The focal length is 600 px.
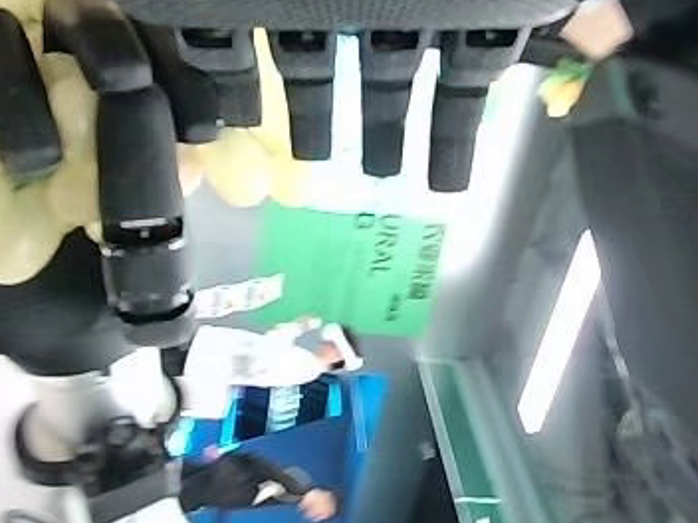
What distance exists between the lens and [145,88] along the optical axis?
0.17m

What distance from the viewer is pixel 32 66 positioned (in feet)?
0.56

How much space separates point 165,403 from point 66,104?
0.22 meters

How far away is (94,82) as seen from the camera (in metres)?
0.17

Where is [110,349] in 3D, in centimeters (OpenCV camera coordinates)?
(-11.3, 4.1, 28.8)

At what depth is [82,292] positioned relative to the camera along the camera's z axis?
0.26 meters

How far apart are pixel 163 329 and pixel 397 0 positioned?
145 mm

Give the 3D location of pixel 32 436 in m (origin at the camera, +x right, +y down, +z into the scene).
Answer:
(-0.164, 0.090, 0.320)

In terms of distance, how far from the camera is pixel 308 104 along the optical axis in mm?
143

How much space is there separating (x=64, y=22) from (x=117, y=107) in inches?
1.29

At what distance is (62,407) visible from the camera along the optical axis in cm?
30.4

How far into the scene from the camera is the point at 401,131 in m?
0.15

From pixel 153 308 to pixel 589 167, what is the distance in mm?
146

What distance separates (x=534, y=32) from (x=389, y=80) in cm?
33.4

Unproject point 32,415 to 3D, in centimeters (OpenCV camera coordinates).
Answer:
(-16.4, 7.9, 31.9)

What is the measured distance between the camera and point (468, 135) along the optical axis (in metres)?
0.16

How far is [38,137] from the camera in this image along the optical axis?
6.34 inches

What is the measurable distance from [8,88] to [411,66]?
4.44 inches
